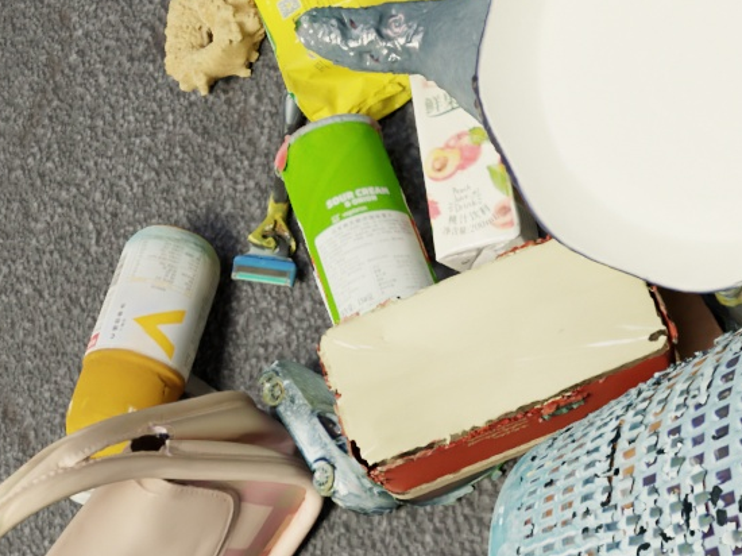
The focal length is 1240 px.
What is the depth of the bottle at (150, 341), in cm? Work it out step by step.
Edges: (168, 225), (106, 419)
True size across the line of sight ≈ 13.3 cm
Size in pixels = √((168 − 106)² + (419 − 225)²) = 204 px
Distance from the camera = focal length × true size / size in pixels = 1240 × 13.3 / 204 = 80.8 cm
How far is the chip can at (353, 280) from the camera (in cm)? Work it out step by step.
Edges: (363, 116), (336, 502)
True size across the line of sight ≈ 22.8 cm
Size in pixels = √((363 − 336)² + (502 − 116)²) = 387 px
Distance from the camera = focal length × true size / size in pixels = 1240 × 22.8 / 387 = 73.1 cm
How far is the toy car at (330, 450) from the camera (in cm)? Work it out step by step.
Edges: (274, 361), (370, 514)
True size across the line of sight ≈ 10.8 cm
Size in pixels = √((370 − 274)² + (514 − 361)²) = 181 px
Distance from the camera = focal length × true size / size in pixels = 1240 × 10.8 / 181 = 74.0 cm
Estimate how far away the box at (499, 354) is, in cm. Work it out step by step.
Edges: (342, 427), (657, 296)
True size across the line of sight ≈ 17.1 cm
Size in pixels = √((657 − 342)² + (427 − 296)²) = 341 px
Distance from the camera = focal length × true size / size in pixels = 1240 × 17.1 / 341 = 62.2 cm
